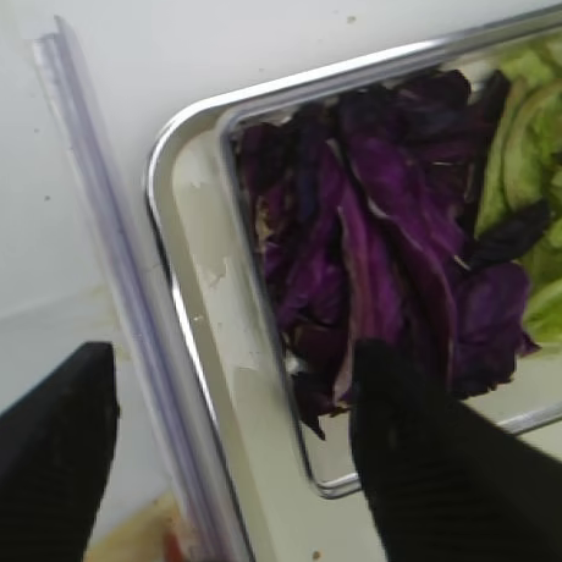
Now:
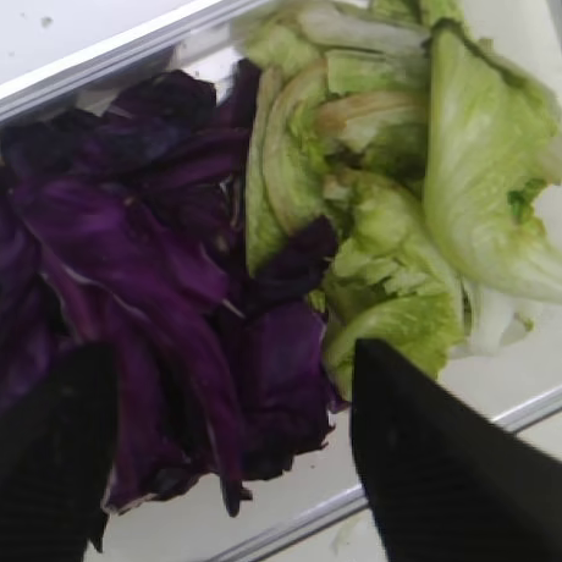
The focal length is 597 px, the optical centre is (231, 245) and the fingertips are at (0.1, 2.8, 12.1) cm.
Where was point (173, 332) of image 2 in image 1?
[431, 266]
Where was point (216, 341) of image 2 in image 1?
[448, 283]
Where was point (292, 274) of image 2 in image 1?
[511, 241]
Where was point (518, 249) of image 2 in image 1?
out of view
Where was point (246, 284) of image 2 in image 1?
[468, 245]
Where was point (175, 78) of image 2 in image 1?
[451, 76]
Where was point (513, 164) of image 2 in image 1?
out of view
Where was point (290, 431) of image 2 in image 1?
[489, 364]
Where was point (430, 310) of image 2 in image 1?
out of view
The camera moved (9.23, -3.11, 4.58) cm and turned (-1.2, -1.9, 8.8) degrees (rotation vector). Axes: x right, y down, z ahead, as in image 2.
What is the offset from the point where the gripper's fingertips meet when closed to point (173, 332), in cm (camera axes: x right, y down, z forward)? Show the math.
Same point in image 1: (431, 266)
Lens distortion: small
Without the rotation = (431, 266) rotated by (1.2, 1.9, -8.8) degrees = (453, 221)
Parallax in x = 453 - 173 = 280 px
Pixels from centre = 453 - 231 = 222 px
Depth = (focal length · move right - pixels from centre · move ahead) / parallax = (597 · 9.23 - 222 · 4.58) / 280 = (5510.31 - 1016.76) / 280 = 4493.55 / 280 = 16.0 cm
Right of the camera = (x - centre x) · depth / focal length = (173 - 231) · 16.0 / 597 = -1.6 cm
Down from the camera = (y - centre y) · depth / focal length = (332 - 245) · 16.0 / 597 = 2.3 cm
Offset = (right, down, depth) - fingertips = (-1.6, 2.3, 16.0) - (0.1, 2.8, 12.1) = (-1.7, -0.5, 3.9) cm
Between the fingers? no
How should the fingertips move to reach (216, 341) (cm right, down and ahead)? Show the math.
Same point in image 1: (448, 283)
Lens distortion: small
Without the rotation = (448, 283) rotated by (1.2, 1.9, -8.8) degrees = (473, 235)
Parallax in x = 473 - 216 = 257 px
Pixels from centre = 473 - 231 = 242 px
Depth = (focal length · move right - pixels from centre · move ahead) / parallax = (597 · 9.23 - 242 · 4.58) / 257 = (5510.31 - 1108.36) / 257 = 4401.95 / 257 = 17.1 cm
Right of the camera = (x - centre x) · depth / focal length = (216 - 231) · 17.1 / 597 = -0.4 cm
Down from the camera = (y - centre y) · depth / focal length = (341 - 245) · 17.1 / 597 = 2.7 cm
Offset = (right, down, depth) - fingertips = (-0.4, 2.7, 17.1) - (0.1, 2.8, 12.1) = (-0.5, -0.1, 5.0) cm
Between the fingers? no
